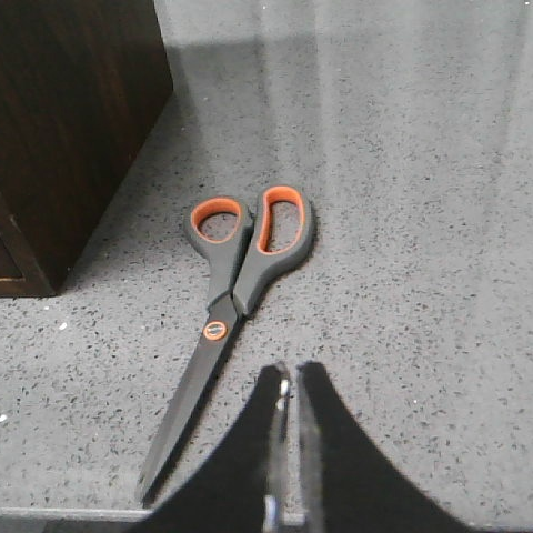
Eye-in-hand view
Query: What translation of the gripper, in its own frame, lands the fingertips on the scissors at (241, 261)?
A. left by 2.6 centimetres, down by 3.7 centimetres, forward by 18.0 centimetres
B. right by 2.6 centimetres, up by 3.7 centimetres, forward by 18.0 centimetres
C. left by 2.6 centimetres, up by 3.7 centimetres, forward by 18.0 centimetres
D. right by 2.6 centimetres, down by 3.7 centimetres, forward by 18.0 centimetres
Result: A
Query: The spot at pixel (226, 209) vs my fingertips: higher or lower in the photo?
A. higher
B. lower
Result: A
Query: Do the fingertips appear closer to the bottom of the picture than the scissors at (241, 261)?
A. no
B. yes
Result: B
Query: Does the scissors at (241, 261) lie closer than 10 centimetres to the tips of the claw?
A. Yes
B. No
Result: B
